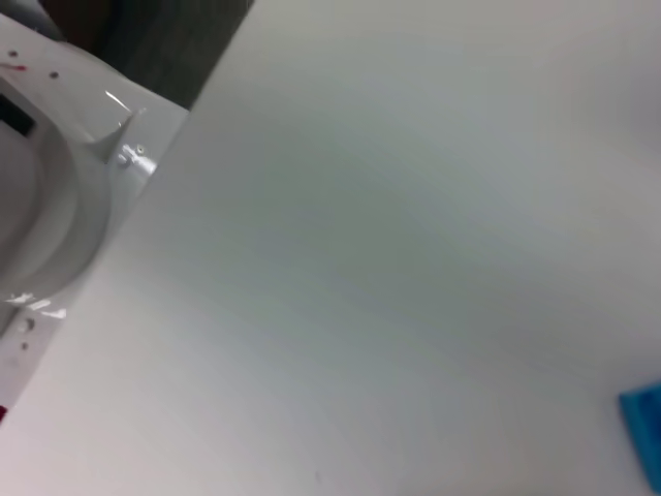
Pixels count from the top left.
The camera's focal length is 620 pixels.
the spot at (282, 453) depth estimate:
19.5cm
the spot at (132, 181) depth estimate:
71.0cm
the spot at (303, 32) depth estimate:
21.9cm
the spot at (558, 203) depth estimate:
20.9cm
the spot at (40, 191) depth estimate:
60.5cm
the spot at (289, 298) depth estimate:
20.4cm
